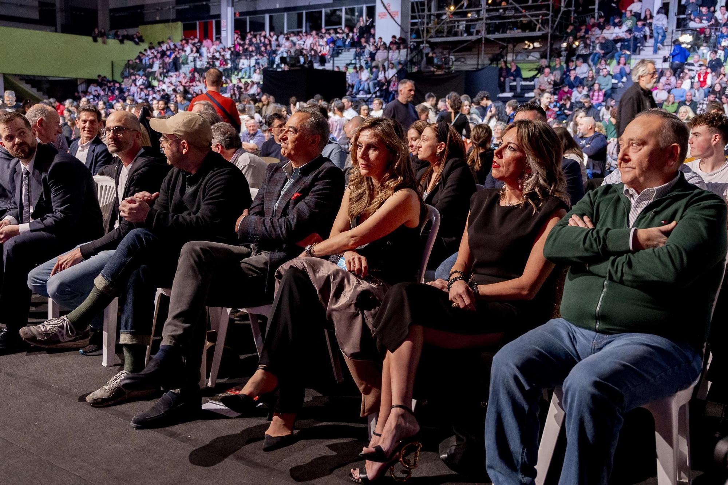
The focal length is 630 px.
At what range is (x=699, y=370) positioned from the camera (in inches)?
72.9

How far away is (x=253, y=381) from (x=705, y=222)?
1582mm

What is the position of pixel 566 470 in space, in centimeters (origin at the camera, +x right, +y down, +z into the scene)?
(54, 60, 168)

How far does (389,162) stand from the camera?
2.58 meters

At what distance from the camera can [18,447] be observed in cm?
230

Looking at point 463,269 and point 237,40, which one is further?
point 237,40

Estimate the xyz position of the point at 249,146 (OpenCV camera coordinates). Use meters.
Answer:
(-1.24, -1.04, 6.89)

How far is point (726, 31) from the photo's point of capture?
12.9 meters

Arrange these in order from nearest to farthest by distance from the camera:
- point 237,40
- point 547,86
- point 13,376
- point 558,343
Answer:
point 558,343, point 13,376, point 547,86, point 237,40

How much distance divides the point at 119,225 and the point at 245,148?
152 inches

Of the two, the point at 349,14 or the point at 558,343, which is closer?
the point at 558,343

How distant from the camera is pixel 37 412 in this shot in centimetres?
260

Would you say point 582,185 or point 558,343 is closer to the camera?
point 558,343

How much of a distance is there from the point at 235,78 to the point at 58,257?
58.4 feet

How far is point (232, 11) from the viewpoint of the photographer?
24.8m

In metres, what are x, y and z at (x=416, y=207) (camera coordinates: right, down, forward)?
(0.21, -0.14, 2.50)

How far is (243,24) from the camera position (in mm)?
26109

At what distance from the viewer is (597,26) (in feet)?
49.8

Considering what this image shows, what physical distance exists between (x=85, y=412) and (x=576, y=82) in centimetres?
1346

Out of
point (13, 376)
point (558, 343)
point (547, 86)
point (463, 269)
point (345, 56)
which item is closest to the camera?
point (558, 343)

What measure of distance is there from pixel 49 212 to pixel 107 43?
22.9 meters

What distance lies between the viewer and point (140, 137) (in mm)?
3551

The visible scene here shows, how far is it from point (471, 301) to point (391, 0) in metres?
18.4
